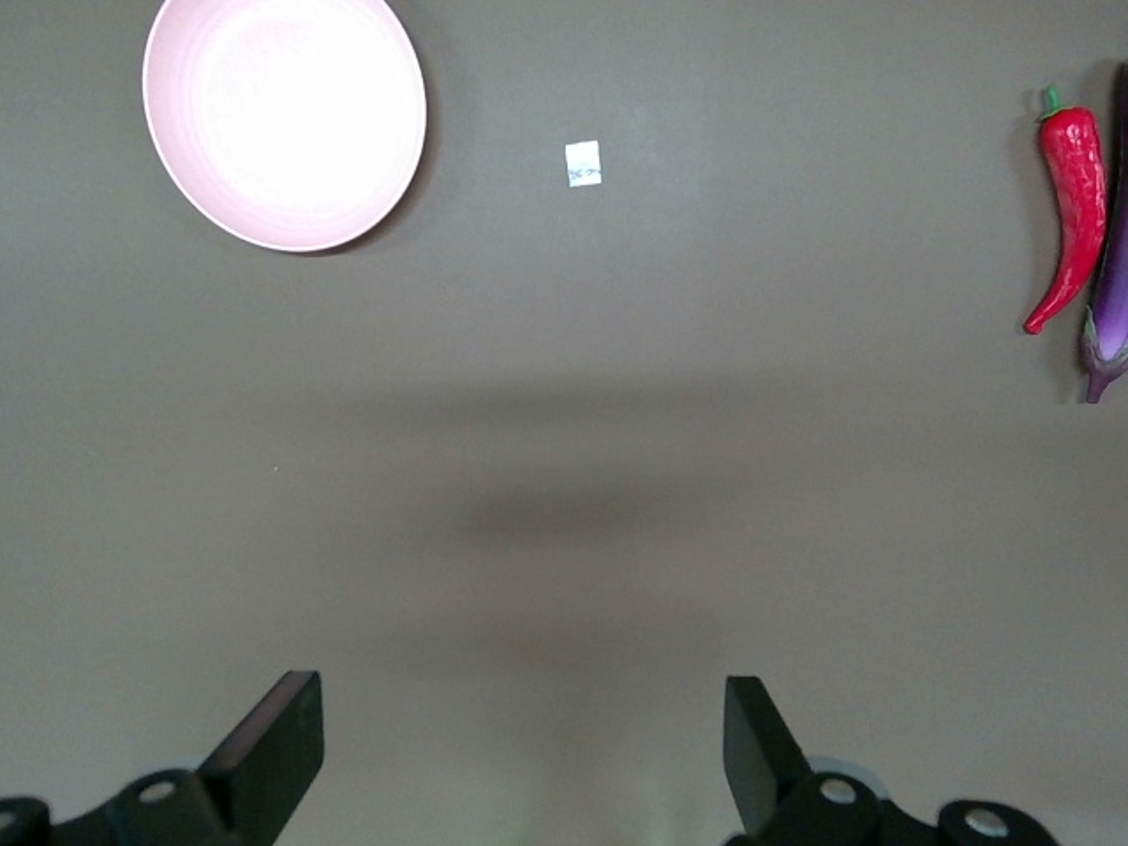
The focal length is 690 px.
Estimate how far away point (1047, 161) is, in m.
0.501
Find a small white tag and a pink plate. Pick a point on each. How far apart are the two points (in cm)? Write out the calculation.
Small white tag: pixel (586, 164), depth ≈ 50.6 cm
Pink plate: pixel (284, 118), depth ≈ 49.7 cm
Gap in the image plane ≈ 22.3 cm
Depth gap = 50.6 - 49.7 = 0.9 cm
Total distance = √(gap in the image plane² + depth gap²) = √(22.3² + 0.9²) = 22.3 cm
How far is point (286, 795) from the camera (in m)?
0.132
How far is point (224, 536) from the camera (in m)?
0.582
